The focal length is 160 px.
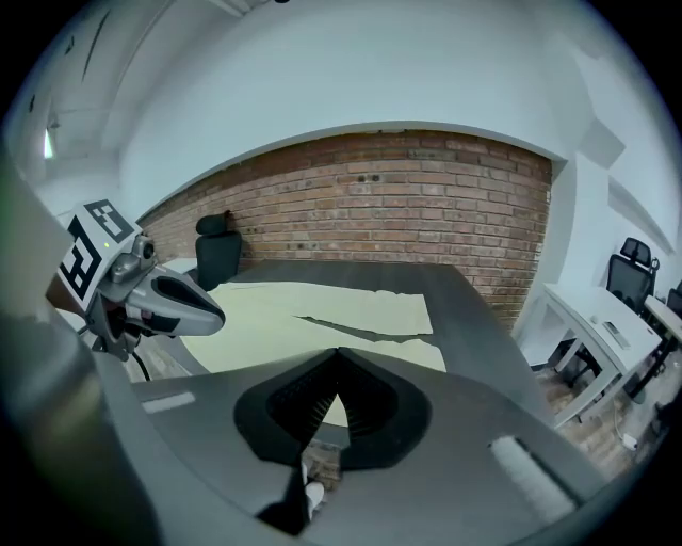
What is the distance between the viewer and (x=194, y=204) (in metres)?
1.105

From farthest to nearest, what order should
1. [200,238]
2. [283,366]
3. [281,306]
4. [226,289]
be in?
[200,238] → [226,289] → [281,306] → [283,366]

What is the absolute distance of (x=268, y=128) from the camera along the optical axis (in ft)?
2.044

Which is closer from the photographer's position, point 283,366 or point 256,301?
point 283,366

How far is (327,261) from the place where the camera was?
93.6 centimetres

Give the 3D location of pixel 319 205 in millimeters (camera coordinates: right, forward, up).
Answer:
(-108, 852, 350)

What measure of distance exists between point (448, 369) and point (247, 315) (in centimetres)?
59.5

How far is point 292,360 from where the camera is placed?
8.0 cm

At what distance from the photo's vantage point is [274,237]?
39.45 inches

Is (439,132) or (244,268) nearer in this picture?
(439,132)

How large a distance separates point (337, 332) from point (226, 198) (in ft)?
3.995

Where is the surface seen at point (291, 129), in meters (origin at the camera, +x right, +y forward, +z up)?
(-0.223, 0.606, 0.658)

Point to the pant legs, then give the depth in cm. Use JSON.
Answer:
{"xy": [319, 310], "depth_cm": 51.3}

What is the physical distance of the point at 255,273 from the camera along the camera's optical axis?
840 millimetres

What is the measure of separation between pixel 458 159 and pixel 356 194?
54.6cm

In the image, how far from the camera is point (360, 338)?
0.395m

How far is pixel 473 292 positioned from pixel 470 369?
0.377 metres

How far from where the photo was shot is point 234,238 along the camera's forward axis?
0.958 m
